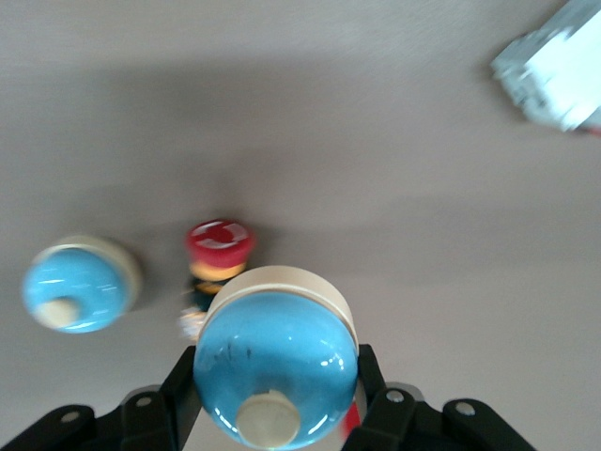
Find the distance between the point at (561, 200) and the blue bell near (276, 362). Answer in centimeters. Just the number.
21.3
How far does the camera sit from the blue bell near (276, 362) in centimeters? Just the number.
11.4
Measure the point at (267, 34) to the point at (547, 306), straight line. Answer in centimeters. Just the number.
26.4
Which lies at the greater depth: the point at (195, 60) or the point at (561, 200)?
point at (561, 200)
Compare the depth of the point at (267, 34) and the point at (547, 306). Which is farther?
point at (547, 306)
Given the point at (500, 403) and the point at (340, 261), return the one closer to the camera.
point at (340, 261)
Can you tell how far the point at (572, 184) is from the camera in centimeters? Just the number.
22.2
